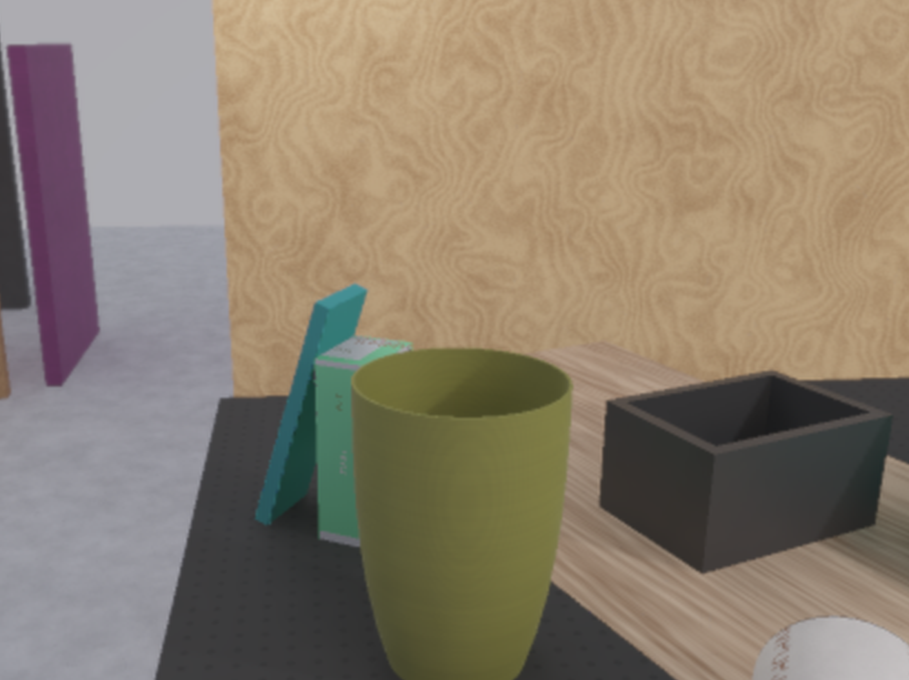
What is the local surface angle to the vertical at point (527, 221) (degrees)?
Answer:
Roughly 0°
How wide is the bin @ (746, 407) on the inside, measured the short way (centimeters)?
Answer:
Roughly 7.6 centimeters
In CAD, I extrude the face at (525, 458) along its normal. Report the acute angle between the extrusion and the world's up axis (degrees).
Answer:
Roughly 89°
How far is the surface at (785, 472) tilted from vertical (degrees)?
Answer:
Roughly 0°
